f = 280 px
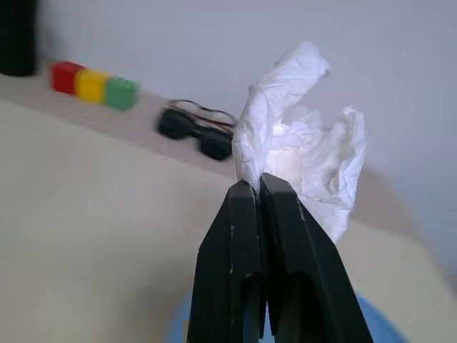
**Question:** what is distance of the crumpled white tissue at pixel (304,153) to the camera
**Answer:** 13.6 centimeters

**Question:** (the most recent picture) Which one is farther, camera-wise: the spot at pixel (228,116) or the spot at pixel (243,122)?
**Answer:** the spot at pixel (228,116)

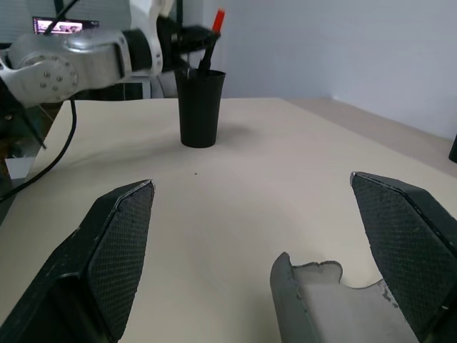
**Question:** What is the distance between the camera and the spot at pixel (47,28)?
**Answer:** 34.5 centimeters

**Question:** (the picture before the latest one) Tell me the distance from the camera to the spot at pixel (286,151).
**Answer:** 13.2 centimeters

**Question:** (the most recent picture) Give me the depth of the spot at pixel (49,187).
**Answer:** 33.8 centimeters

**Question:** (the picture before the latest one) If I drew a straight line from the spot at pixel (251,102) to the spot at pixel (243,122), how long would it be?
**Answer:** 0.9 centimeters

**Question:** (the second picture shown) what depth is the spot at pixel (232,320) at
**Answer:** 19.7 centimeters

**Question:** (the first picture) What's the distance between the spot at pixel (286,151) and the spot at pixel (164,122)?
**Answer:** 35.6 centimeters

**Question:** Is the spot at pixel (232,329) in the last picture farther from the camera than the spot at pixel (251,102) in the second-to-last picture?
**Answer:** yes

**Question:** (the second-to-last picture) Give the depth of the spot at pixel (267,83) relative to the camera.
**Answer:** 11.3 centimeters

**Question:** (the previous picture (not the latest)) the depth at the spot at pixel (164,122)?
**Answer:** 45.7 centimeters

